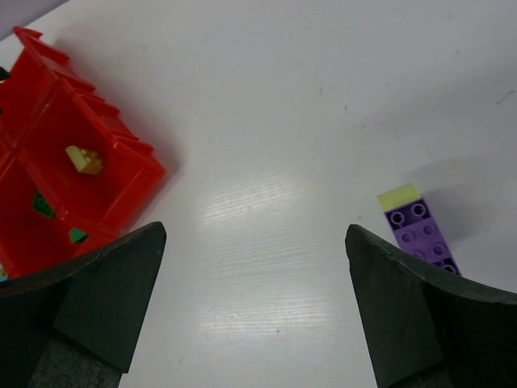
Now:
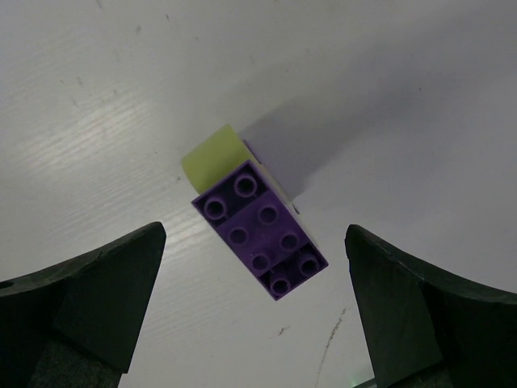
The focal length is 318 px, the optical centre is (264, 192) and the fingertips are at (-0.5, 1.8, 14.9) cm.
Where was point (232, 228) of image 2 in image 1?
[404, 232]
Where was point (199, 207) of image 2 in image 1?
[388, 215]
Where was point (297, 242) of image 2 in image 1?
[443, 251]
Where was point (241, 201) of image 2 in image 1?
[414, 218]
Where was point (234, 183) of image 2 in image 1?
[412, 207]
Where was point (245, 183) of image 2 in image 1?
[419, 208]
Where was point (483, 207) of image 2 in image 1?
out of view
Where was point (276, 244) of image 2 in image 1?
[429, 249]
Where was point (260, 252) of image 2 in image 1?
[418, 250]
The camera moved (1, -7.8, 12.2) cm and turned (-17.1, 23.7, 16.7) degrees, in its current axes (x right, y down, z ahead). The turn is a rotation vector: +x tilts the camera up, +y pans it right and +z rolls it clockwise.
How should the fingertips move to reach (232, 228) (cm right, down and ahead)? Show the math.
Match in image 1: (404, 232)
Lens distortion: small
With the camera's turn undone = (404, 232) rotated by (17.1, -23.7, -16.7) degrees = (258, 116)
Disparity in y = 116 − 228 = -112 px
Pixels from centre = 116 − 192 = -76 px
Depth = (focal length × move down − pixels from centre × move ahead) / disparity = (318 × (-7.8) − (-76) × 12.2) / (-112) = (-2480.4 − (-927.2)) / (-112) = -1553.2 / (-112) = 13.9 cm
Right of the camera = (x − centre x) × depth / focal length = (232 − 264) × 13.9 / 318 = -1.4 cm
Down from the camera = (y − centre y) × depth / focal length = (228 − 192) × 13.9 / 318 = 1.6 cm
Offset = (right, down, depth) − fingertips = (-1.4, 1.6, 13.9) − (-0.5, 1.8, 14.9) = (-0.9, -0.2, -1.0) cm
Would closing now pinch that exact spot? maybe
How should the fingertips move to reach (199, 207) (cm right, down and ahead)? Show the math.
Match in image 1: (388, 215)
Lens distortion: small
With the camera's turn undone = (388, 215) rotated by (17.1, -23.7, -16.7) degrees = (241, 104)
Disparity in y = 104 − 207 = -103 px
Pixels from centre = 104 − 192 = -88 px
Depth = (focal length × move down − pixels from centre × move ahead) / disparity = (318 × (-7.8) − (-88) × 12.2) / (-103) = (-2480.4 − (-1073.6)) / (-103) = -1406.8 / (-103) = 13.7 cm
Right of the camera = (x − centre x) × depth / focal length = (199 − 264) × 13.7 / 318 = -2.8 cm
Down from the camera = (y − centre y) × depth / focal length = (207 − 192) × 13.7 / 318 = 0.6 cm
Offset = (right, down, depth) − fingertips = (-2.8, 0.6, 13.7) − (-0.5, 1.8, 14.9) = (-2.3, -1.2, -1.2) cm
Would closing now pinch that exact spot? maybe
